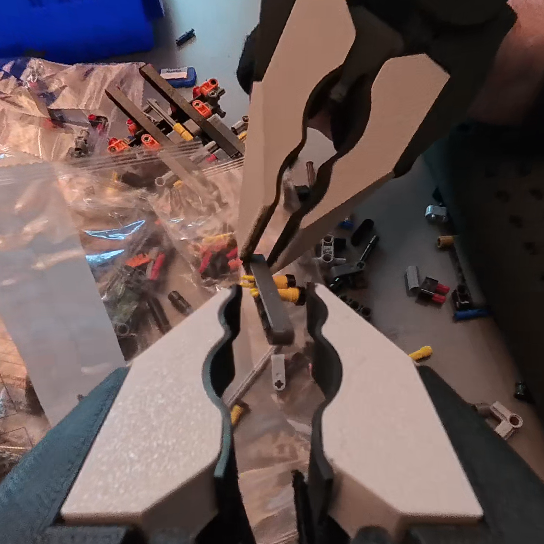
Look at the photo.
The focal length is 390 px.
If I'm looking through this camera, how far away is the point at (x=15, y=247)? Roughly is fine.

Around 16 cm.

At what distance from the camera does the point at (x=495, y=473) appear? Roughly is fine.

6 cm or so.

So which is further, the point at (x=432, y=360) or the point at (x=125, y=401)?

I think the point at (x=432, y=360).

What's the front-to-back distance from the point at (x=227, y=415) to the point at (x=396, y=264), relative to the camera? Roughly is fine.

About 18 cm further away.

In three-dimensional space, how far apart are the point at (x=495, y=473) and the point at (x=396, y=264)? Roughly is fine.

21 cm or so.

Estimate the true distance between the point at (x=78, y=85) and the point at (x=15, y=247). Roughly is fine.

They're about 25 cm apart.

